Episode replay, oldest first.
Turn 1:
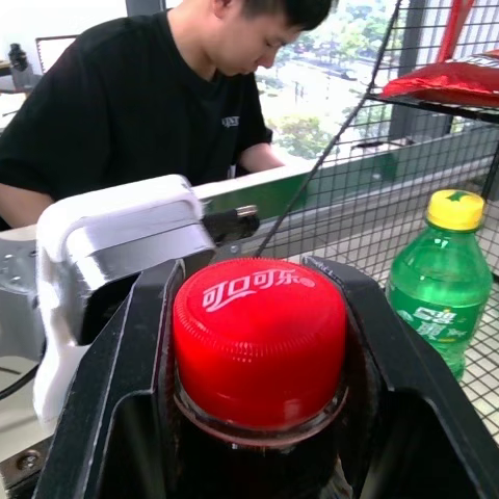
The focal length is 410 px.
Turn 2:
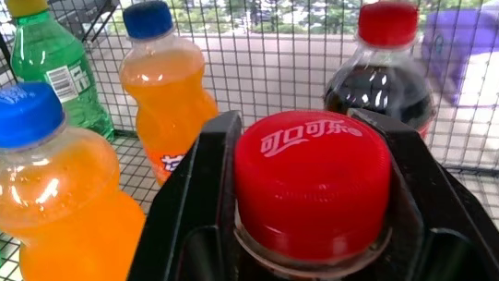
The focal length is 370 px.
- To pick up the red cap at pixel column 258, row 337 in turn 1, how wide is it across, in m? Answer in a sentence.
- I'd put it at 0.028 m.
